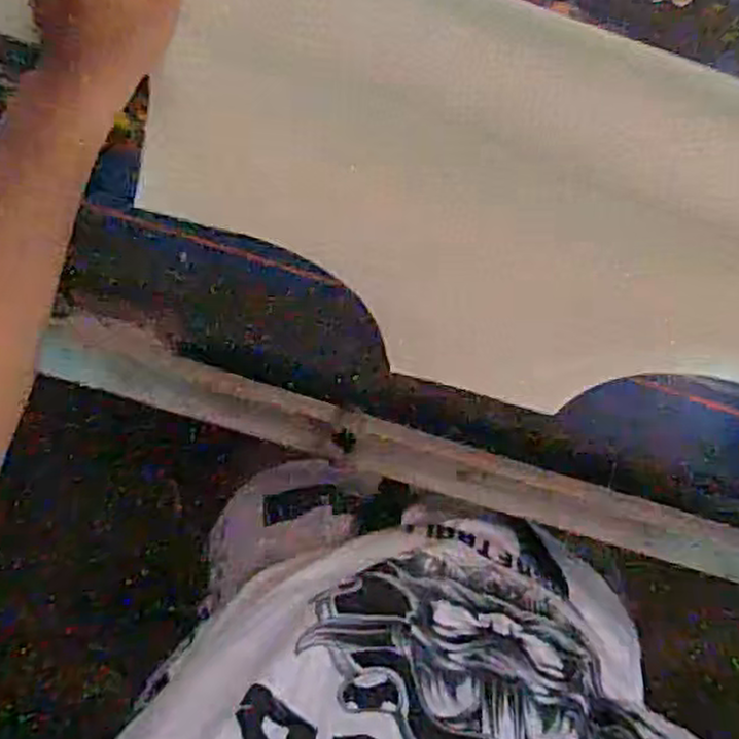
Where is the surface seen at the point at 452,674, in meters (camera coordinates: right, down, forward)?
(0.041, 0.144, 0.365)

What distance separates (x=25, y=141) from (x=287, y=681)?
1.051 ft

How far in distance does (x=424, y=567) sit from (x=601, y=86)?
1.145ft

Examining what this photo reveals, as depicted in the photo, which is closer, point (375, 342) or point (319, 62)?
point (319, 62)

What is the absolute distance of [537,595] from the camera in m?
0.49

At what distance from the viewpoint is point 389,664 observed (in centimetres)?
35.0

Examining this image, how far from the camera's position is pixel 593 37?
0.47 meters

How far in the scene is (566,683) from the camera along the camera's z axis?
0.39 m

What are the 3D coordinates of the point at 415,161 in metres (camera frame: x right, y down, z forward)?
(0.033, -0.149, 0.504)

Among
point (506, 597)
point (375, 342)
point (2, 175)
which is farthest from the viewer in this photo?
point (375, 342)

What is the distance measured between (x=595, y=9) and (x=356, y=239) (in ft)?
0.78

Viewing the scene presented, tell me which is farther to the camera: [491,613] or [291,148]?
[291,148]

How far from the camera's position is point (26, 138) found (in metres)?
0.42

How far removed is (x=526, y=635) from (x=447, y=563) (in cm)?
7.9

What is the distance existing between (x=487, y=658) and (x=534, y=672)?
0.087 ft

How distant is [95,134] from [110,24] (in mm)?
64

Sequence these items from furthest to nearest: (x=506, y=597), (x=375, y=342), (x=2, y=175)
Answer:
(x=375, y=342), (x=506, y=597), (x=2, y=175)

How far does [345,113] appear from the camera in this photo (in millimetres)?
494

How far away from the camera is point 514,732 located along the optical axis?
0.34 meters

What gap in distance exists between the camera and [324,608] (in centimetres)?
38.5

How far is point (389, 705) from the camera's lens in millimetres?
321

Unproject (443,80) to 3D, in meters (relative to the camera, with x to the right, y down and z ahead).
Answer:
(0.051, -0.198, 0.478)
